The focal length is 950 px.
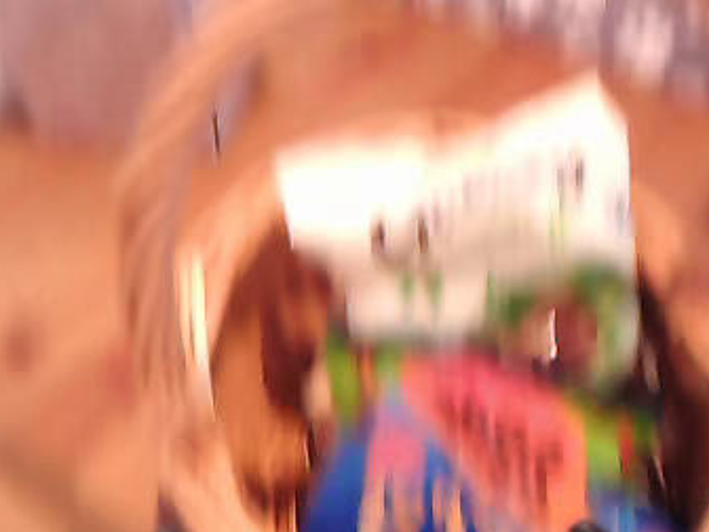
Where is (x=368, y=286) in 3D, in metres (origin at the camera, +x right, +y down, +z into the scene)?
(0.004, 0.007, 0.311)

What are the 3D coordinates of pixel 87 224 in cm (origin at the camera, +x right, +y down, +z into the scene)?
(-14.5, -2.2, 52.2)

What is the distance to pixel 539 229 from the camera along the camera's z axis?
11.69 inches

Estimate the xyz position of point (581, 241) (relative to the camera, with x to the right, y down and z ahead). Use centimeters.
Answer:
(6.9, -0.7, 29.3)

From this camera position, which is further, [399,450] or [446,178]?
[446,178]

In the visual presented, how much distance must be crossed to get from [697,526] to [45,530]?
0.871ft

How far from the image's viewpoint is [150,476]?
408mm

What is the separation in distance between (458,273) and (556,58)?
0.32m

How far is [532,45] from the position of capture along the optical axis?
59.1 centimetres

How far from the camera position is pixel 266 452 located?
29.4 centimetres

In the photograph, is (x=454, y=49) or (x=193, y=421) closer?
(x=193, y=421)

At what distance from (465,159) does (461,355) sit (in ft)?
0.22

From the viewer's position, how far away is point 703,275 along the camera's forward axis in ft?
0.94

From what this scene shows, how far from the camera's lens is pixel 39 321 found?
0.48 metres

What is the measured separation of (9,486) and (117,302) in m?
0.11

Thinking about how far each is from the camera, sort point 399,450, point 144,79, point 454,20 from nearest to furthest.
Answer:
1. point 399,450
2. point 144,79
3. point 454,20

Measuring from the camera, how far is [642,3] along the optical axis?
519 mm

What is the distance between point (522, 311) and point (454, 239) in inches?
1.29

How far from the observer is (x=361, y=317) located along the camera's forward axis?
0.30 m

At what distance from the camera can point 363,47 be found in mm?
614

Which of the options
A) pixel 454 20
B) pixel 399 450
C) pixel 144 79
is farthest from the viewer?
pixel 454 20

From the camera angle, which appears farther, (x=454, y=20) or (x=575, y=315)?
(x=454, y=20)

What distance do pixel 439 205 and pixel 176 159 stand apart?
0.368ft
